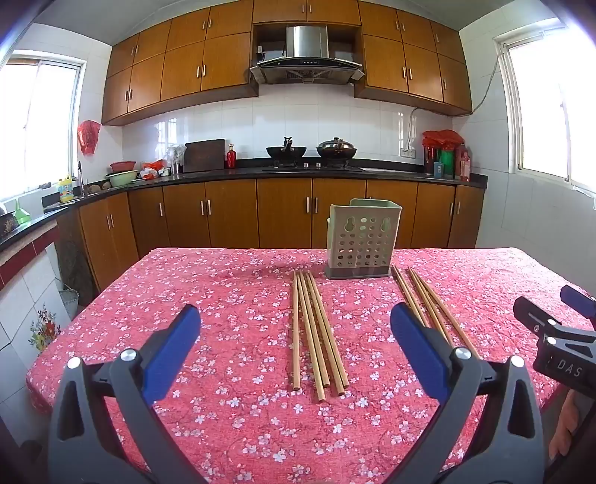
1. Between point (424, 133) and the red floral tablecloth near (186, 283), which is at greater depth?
point (424, 133)
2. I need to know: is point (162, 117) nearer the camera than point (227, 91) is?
no
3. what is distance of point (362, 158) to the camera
1.90 m
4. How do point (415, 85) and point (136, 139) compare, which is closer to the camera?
point (415, 85)
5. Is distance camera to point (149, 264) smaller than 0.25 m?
no
